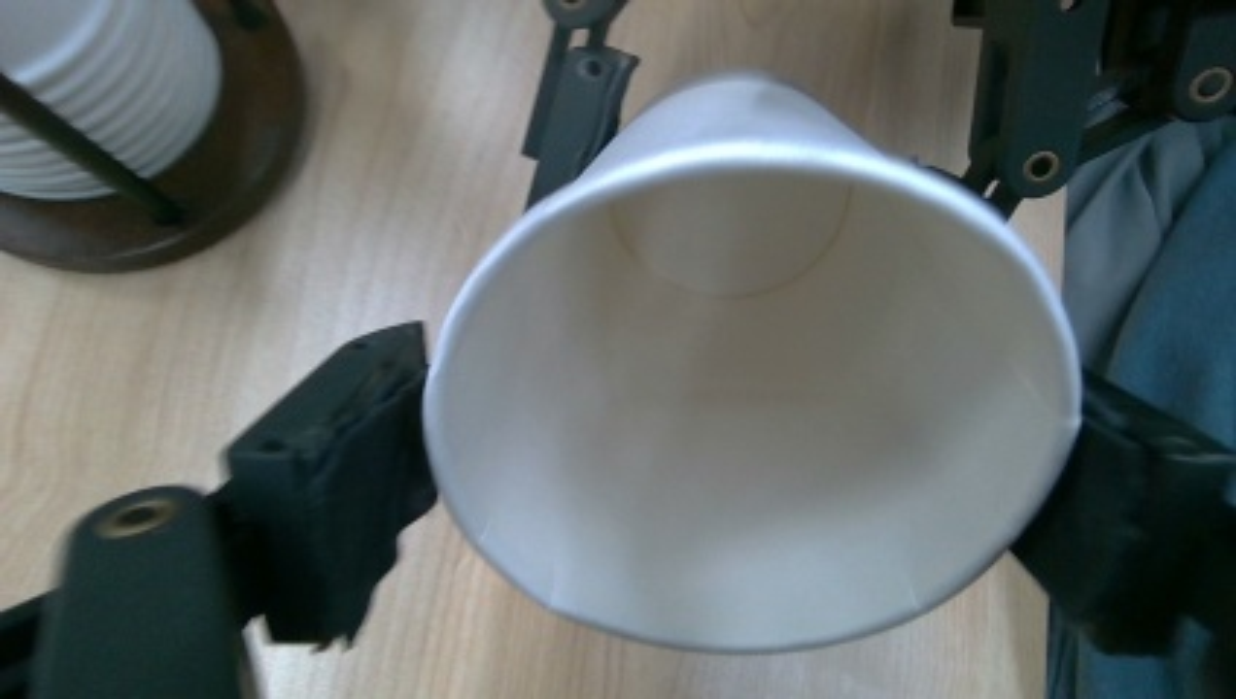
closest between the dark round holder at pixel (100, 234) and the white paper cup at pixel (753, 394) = white paper cup
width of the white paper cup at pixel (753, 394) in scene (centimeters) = 7
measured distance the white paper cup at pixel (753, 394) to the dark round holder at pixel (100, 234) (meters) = 0.18
